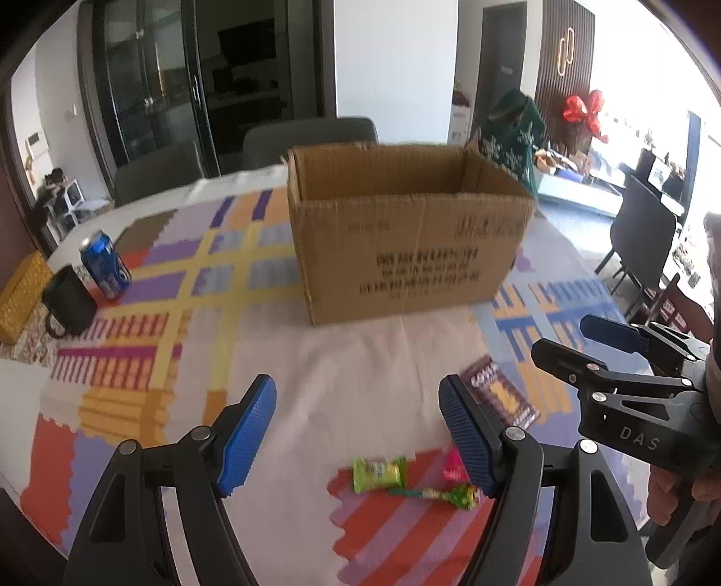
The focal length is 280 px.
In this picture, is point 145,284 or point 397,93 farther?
point 397,93

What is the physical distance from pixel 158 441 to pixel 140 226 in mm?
533

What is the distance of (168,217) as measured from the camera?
49.5 cm

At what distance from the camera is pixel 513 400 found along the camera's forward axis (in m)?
0.227

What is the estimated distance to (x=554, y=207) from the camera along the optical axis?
2068mm

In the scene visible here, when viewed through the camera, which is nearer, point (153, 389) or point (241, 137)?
point (153, 389)

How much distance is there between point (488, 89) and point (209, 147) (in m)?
3.175

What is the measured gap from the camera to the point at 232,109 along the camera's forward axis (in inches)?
93.05

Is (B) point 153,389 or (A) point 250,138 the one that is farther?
(A) point 250,138

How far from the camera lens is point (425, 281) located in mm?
268

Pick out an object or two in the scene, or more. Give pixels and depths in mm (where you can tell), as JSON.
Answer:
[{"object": "green-wrapped candy", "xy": [450, 496], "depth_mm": 173}, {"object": "blue drink can", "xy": [105, 266]}, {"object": "yellow box", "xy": [20, 293]}, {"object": "green packet", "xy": [378, 473], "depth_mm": 189}, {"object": "black mug", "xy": [70, 302]}, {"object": "open cardboard box", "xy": [405, 243], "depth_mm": 227}]

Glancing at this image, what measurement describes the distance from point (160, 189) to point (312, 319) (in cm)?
79.8

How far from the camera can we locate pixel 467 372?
25.7 cm

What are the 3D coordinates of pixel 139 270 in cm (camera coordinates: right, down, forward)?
(-38.5, -6.3, 37.5)

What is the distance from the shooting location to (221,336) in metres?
0.290

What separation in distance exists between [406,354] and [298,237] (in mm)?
157

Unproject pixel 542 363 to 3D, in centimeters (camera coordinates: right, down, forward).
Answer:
(10.6, 3.2, 13.0)

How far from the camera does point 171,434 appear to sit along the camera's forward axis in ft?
0.688
